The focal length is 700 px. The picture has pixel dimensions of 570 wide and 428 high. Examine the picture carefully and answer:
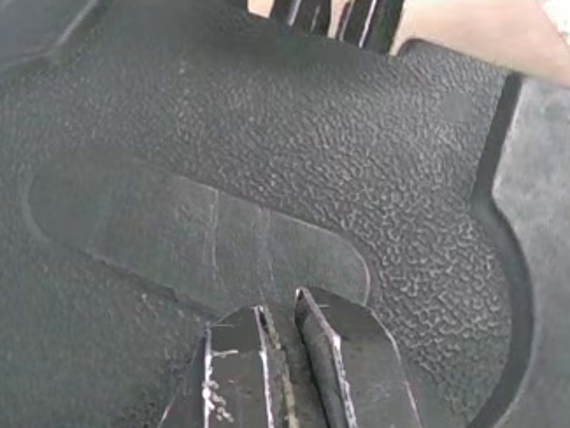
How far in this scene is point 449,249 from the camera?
0.409 feet

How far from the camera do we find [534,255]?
126 millimetres

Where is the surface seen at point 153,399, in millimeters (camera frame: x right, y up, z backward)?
(-19, -27, -97)

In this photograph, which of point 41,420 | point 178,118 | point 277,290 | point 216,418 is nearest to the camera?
point 216,418

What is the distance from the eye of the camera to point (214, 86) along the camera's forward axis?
0.151 metres

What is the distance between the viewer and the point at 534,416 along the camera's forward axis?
107mm

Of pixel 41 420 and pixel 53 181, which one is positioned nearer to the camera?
pixel 41 420

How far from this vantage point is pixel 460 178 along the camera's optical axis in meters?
0.138

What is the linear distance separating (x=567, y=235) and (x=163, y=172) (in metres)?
0.074

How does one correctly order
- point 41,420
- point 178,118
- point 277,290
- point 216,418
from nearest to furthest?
point 216,418, point 41,420, point 277,290, point 178,118

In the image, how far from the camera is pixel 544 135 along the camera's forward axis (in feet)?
0.495

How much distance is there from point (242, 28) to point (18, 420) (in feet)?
0.357

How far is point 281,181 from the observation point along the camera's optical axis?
133mm

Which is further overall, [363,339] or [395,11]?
[395,11]

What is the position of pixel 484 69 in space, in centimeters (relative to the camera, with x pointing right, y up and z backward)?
(4.6, 3.3, -17.1)

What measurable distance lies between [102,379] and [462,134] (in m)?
0.091

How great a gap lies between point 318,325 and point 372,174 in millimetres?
56

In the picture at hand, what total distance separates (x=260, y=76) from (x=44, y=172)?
2.10 inches

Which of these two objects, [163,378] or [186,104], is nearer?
[163,378]

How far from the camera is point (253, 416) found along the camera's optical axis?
6.7 cm

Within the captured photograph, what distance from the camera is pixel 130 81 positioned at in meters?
0.148

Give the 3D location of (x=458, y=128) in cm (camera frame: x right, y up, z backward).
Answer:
(3.5, 1.7, -14.9)
